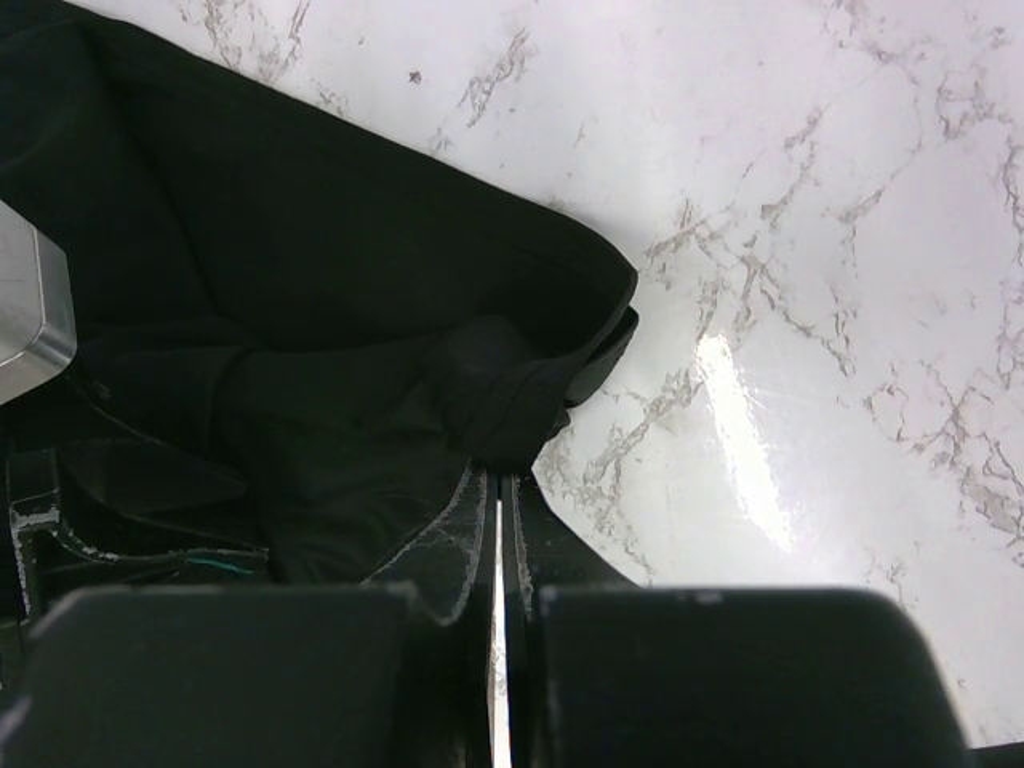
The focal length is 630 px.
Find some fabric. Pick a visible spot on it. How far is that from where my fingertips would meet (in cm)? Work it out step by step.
Where the fingertips would meet: at (500, 472), depth: about 14.9 cm
Fabric: at (343, 320), depth: about 25.8 cm
Ahead = object depth - fingertip depth = 25.8 - 14.9 = 10.9 cm
Right of the fingertips: about -6.7 cm
Down from the fingertips: about -4.7 cm
Distance = sqrt(ahead^2 + right^2 + down^2) = sqrt(10.9^2 + (-6.7)^2 + (-4.7)^2) = 13.6 cm
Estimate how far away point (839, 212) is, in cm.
21.9
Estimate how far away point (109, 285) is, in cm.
26.7
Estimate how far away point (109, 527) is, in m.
0.181
